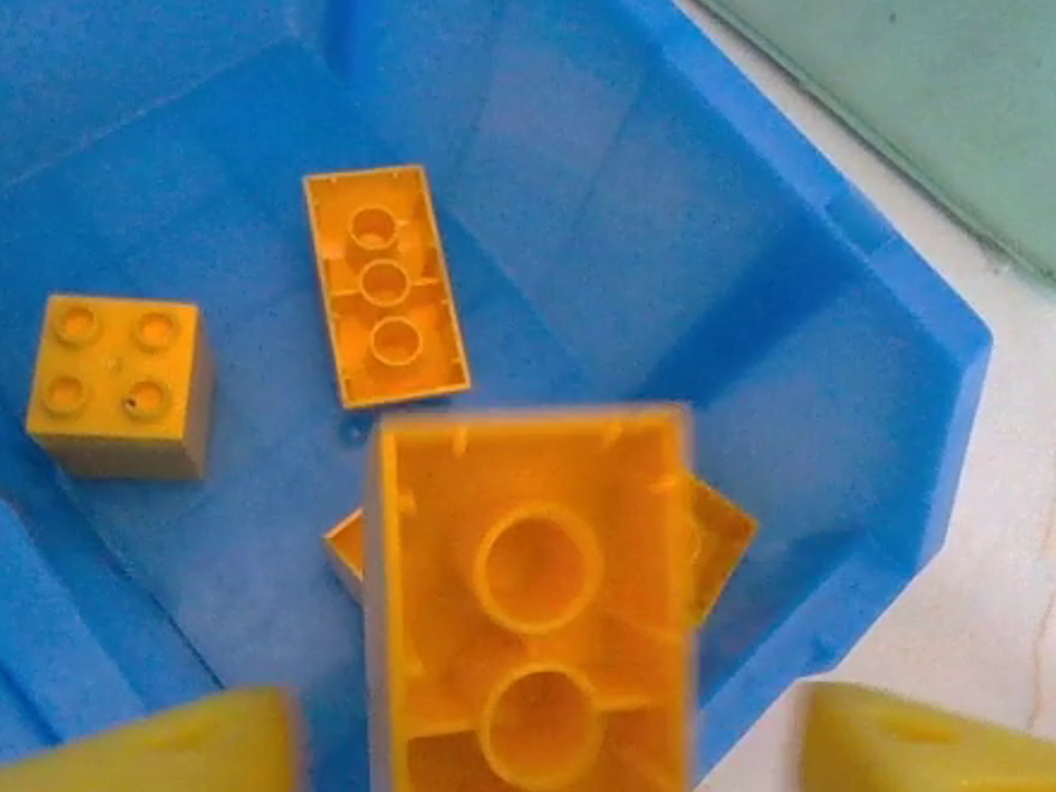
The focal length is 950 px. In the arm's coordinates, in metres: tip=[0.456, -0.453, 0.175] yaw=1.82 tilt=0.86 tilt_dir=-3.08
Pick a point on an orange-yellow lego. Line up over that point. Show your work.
Orange-yellow lego: pixel (534, 694)
Spot straight below the gripper: (545, 733)
Error right in the picture: about -0.003 m
Error up in the picture: about 0.003 m
Picture right, in the arm's axes = (cos(yaw), sin(yaw)) = (cos(1.82), sin(1.82)) = (-0.247, 0.969)
Picture up, in the arm's axes = (-sin(yaw), cos(yaw)) = (-0.969, -0.247)
Move = error right * picture right + error up * picture up = -0.003 * (-0.247, 0.969) + 0.003 * (-0.969, -0.247) = (-0.002, -0.004) m
Goal = tip + move = (0.456, -0.453) + (-0.002, -0.004) = (0.454, -0.457) m
Length of the move = sqrt((-0.002)^2 + (-0.004)^2) = 0.004 m
Lined up before the move (within 0.02 m)? 0.004 < 0.02, so yes
